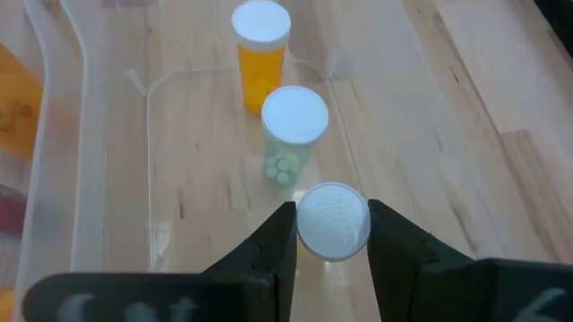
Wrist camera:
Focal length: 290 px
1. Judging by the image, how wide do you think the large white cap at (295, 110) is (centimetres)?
2.5 centimetres wide.
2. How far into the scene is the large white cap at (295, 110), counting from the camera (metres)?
Maybe 0.111 metres.
